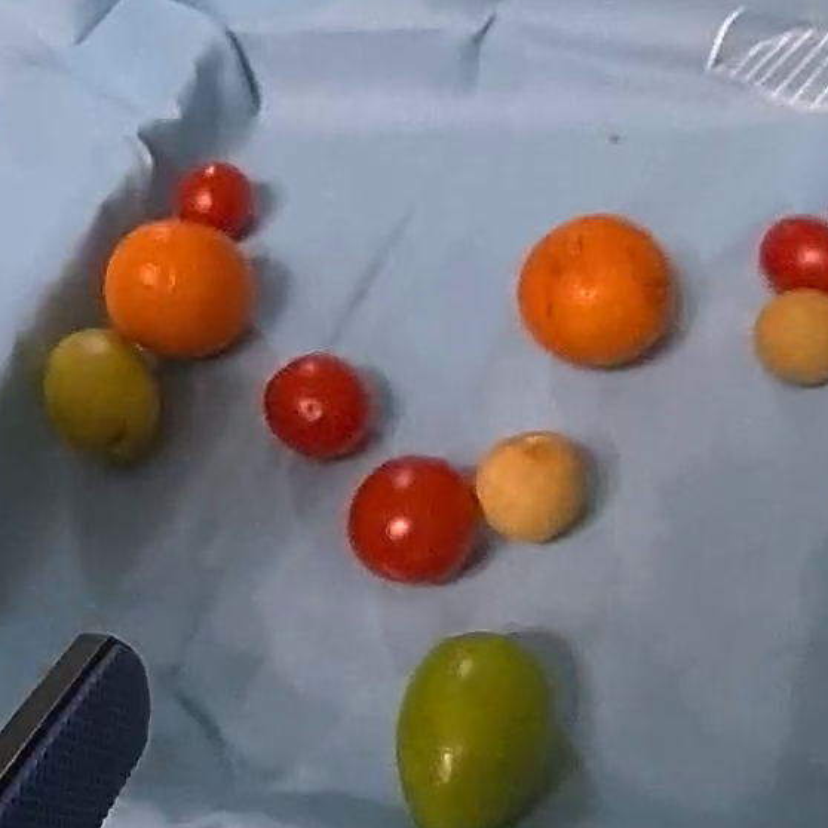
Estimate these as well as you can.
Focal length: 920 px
If the camera photo were rotated 360 degrees, which side of the red tomato @ (315, 399) would the green fruit @ (472, 735) appear on: left or right?
1. right
2. left
1.
Suppose the image were accidentally flipped horizontally. Would the red tomato @ (315, 399) then show up to the right or left of the green fruit @ (472, 735)?
1. left
2. right
2.
